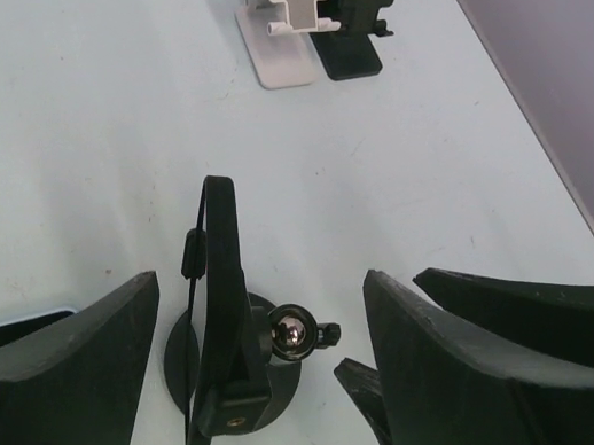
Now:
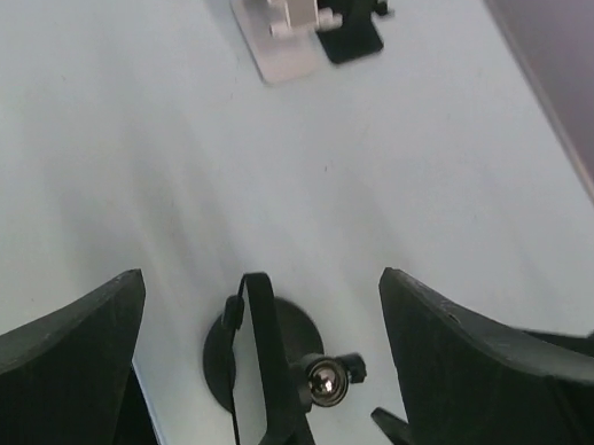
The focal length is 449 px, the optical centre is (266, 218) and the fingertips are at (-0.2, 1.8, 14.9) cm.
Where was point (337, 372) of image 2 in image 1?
[306, 326]
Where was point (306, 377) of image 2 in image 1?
[269, 323]
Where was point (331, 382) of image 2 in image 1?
[298, 333]
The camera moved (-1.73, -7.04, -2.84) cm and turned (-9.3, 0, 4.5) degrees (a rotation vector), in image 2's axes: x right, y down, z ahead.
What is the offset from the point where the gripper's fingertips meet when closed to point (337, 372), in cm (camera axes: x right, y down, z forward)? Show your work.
Same point in image 1: (306, 326)
Lens distortion: small
Without the rotation = (306, 326) rotated by (9.3, 0, -4.5) degrees = (310, 248)
Parallax in y = 248 - 372 = -124 px
Pixels from centre = 248 - 218 = 30 px
Depth = (focal length * move down - pixels from centre * move ahead) / parallax = (449 * (-7.04) - 30 * (-2.84)) / (-124) = (-3160.96 - (-85.2)) / (-124) = -3075.76 / (-124) = 24.8 cm
Right of the camera = (x - centre x) * depth / focal length = (337 - 266) * 24.8 / 449 = 3.9 cm
Down from the camera = (y - centre y) * depth / focal length = (372 - 218) * 24.8 / 449 = 8.5 cm
Offset = (right, down, depth) - fingertips = (3.9, 8.5, 24.8) - (-0.2, 1.8, 14.9) = (4.1, 6.7, 9.9) cm
Is that point where the fingertips would close? no
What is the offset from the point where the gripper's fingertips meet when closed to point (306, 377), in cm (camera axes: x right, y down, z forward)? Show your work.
Same point in image 1: (269, 323)
Lens distortion: small
Without the rotation = (269, 323) rotated by (9.3, 0, -4.5) degrees = (274, 248)
Parallax in y = 248 - 377 = -129 px
Pixels from centre = 248 - 218 = 30 px
Depth = (focal length * move down - pixels from centre * move ahead) / parallax = (449 * (-7.04) - 30 * (-2.84)) / (-129) = (-3160.96 - (-85.2)) / (-129) = -3075.76 / (-129) = 23.8 cm
Right of the camera = (x - centre x) * depth / focal length = (306 - 266) * 23.8 / 449 = 2.1 cm
Down from the camera = (y - centre y) * depth / focal length = (377 - 218) * 23.8 / 449 = 8.4 cm
Offset = (right, down, depth) - fingertips = (2.1, 8.4, 23.8) - (-0.2, 1.8, 14.9) = (2.3, 6.6, 8.9) cm
Is that point where the fingertips would close? no
